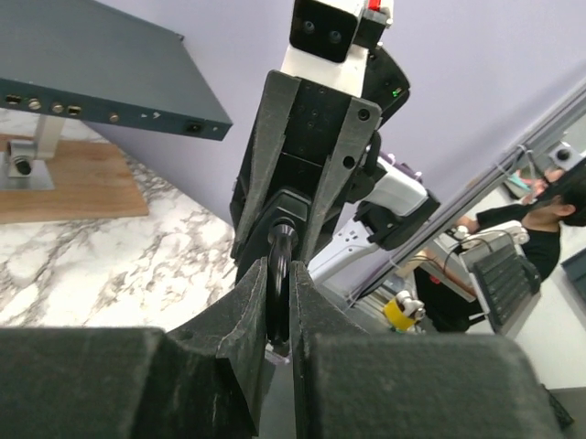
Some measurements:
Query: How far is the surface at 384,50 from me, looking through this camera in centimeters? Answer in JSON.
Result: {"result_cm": 29}
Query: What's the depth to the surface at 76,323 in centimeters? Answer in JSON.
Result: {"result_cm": 56}
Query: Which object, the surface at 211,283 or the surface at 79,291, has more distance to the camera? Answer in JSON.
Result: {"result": "surface at 211,283"}
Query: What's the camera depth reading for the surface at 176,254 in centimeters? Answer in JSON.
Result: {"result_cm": 77}
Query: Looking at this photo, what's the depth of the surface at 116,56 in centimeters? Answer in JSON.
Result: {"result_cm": 56}
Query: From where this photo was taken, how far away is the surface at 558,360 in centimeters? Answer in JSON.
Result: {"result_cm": 214}
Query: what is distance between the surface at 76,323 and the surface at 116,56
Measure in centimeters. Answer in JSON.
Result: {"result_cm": 43}
